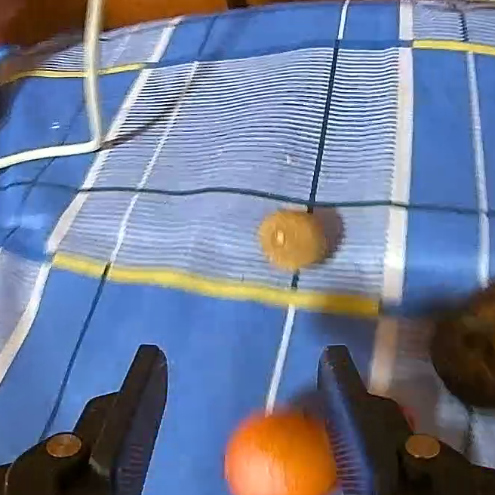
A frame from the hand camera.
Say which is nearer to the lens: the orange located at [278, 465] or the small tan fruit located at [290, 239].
the orange

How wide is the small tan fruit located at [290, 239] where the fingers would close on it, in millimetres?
25 millimetres

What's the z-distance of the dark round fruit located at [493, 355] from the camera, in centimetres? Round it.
13 centimetres

